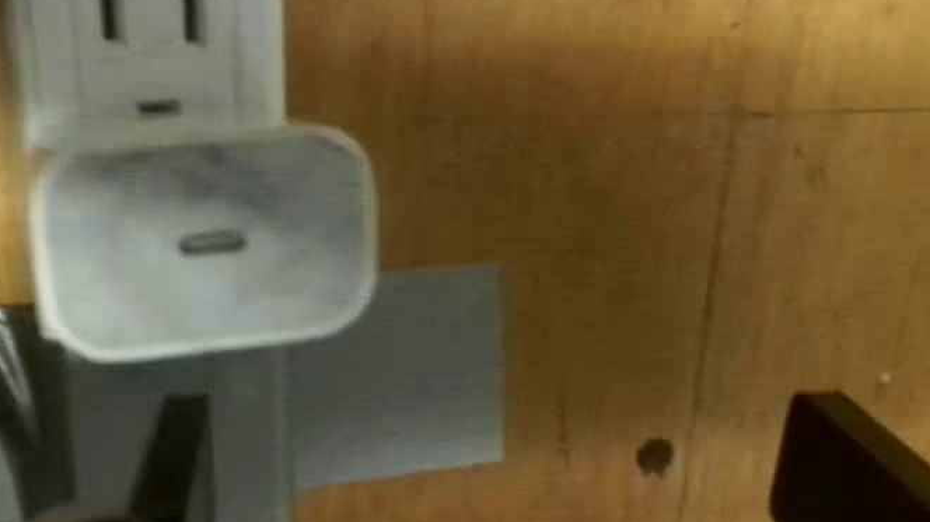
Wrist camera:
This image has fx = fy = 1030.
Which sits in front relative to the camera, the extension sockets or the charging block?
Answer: The charging block
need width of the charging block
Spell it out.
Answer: One inch
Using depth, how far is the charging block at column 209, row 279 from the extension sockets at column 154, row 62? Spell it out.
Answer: Two inches
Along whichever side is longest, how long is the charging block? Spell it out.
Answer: Two inches
